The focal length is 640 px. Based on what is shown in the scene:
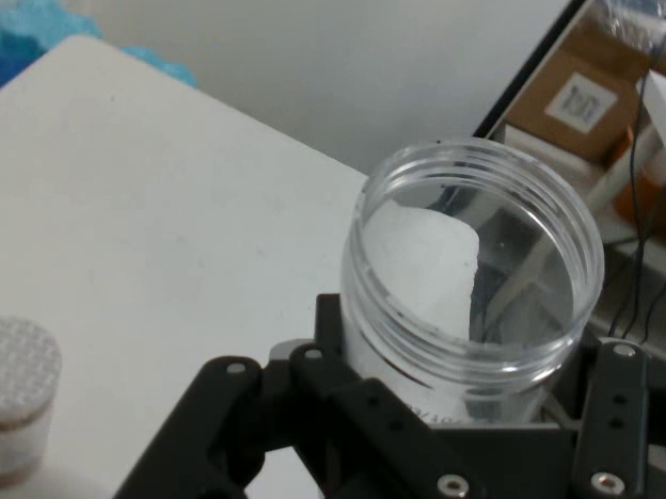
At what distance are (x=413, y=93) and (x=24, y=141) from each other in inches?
28.54

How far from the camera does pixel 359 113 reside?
123.9 centimetres

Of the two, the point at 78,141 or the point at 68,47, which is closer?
the point at 78,141

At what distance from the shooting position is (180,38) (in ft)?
3.923

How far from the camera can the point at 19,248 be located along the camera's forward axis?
0.586m

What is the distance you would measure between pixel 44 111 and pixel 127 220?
0.551 ft

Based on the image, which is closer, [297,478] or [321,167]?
[297,478]

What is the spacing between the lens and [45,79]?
0.740m

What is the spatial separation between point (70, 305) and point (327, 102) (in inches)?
30.48

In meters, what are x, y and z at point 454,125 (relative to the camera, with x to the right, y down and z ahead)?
(0.229, -0.236, 1.225)

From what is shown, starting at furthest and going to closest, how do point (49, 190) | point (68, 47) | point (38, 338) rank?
1. point (68, 47)
2. point (49, 190)
3. point (38, 338)

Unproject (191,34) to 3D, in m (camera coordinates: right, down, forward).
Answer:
(-0.257, -0.393, 1.185)

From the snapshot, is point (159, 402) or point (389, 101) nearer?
point (159, 402)

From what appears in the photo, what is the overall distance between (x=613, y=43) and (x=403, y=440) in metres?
1.253

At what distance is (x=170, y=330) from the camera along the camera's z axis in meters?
0.593

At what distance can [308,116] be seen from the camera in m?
1.261

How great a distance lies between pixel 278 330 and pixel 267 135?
30.5 centimetres

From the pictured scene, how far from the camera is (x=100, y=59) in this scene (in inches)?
31.66

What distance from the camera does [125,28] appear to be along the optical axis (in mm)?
1201

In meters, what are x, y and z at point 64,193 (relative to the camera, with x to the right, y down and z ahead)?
(-0.266, -0.056, 0.646)

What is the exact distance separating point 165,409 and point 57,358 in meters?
0.153

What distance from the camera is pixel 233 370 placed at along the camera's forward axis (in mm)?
139

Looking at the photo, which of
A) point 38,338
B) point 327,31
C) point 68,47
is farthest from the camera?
point 327,31
